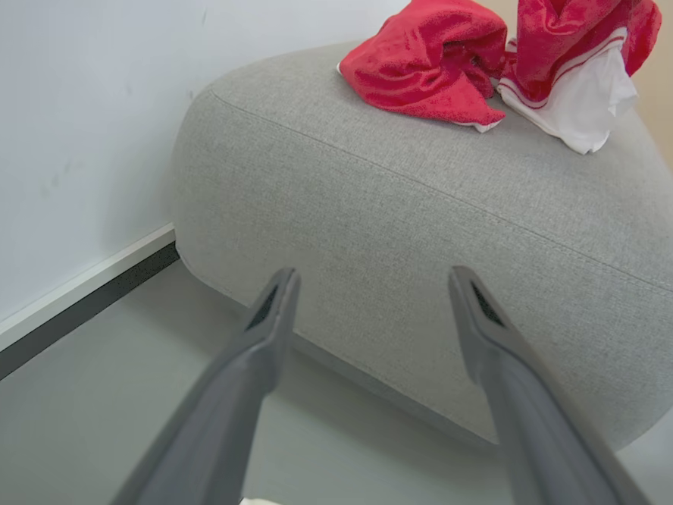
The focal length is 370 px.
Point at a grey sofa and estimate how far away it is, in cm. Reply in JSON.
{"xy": [449, 209], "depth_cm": 30.7}
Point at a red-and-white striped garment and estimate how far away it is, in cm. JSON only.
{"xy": [562, 28], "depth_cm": 30.7}
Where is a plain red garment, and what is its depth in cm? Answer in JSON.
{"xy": [430, 53], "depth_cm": 34.0}
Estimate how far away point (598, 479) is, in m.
0.053
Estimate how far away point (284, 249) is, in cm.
36.7
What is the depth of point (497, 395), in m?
0.076
